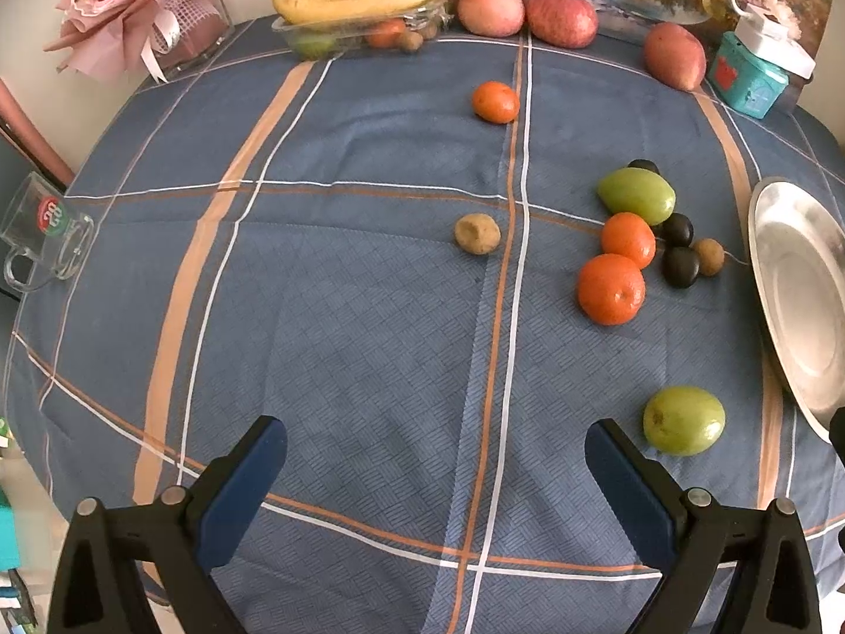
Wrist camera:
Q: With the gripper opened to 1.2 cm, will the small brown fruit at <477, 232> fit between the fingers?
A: no
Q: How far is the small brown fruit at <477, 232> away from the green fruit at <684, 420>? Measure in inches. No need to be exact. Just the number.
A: 6
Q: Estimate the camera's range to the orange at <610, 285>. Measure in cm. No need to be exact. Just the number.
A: 17
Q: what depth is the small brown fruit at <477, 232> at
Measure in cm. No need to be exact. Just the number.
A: 20
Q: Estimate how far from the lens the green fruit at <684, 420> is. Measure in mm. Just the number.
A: 145
